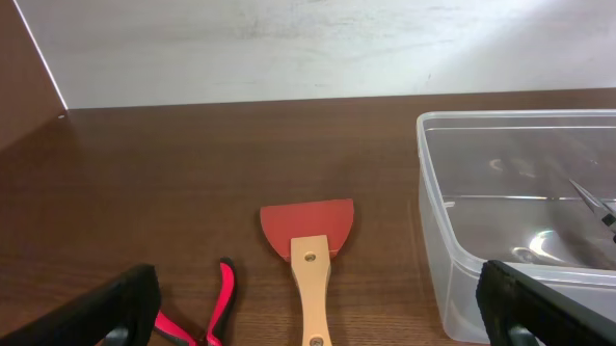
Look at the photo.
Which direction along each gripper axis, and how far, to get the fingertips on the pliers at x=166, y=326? Left 0.116 metres, down 0.152 metres and forward 0.101 metres
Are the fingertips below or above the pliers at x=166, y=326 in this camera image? Above
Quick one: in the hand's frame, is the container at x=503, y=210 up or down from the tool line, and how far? Down 0.127 metres
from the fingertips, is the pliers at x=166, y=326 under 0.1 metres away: No
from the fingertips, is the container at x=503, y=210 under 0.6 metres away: Yes
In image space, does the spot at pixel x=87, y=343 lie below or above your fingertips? Below
